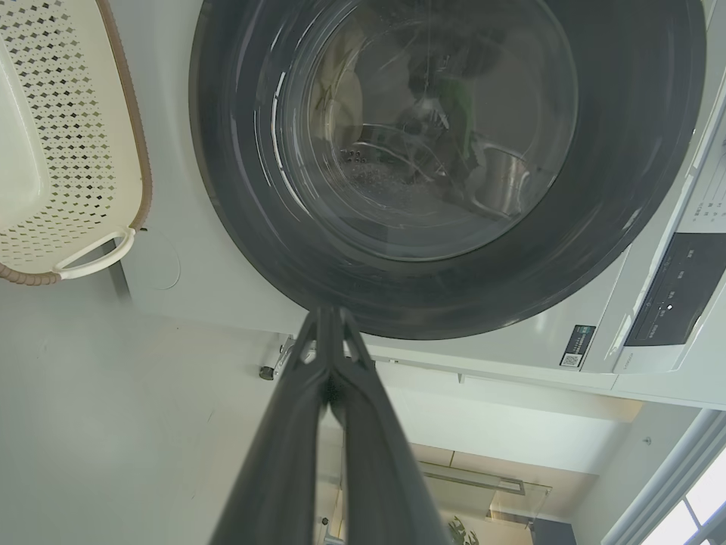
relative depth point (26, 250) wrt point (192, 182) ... -118mm
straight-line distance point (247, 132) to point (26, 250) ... 257mm
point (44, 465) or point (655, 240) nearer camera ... point (655, 240)
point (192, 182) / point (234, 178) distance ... 83mm
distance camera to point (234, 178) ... 406mm
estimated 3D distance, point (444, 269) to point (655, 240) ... 222mm
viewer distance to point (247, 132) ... 399mm
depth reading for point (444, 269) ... 447mm
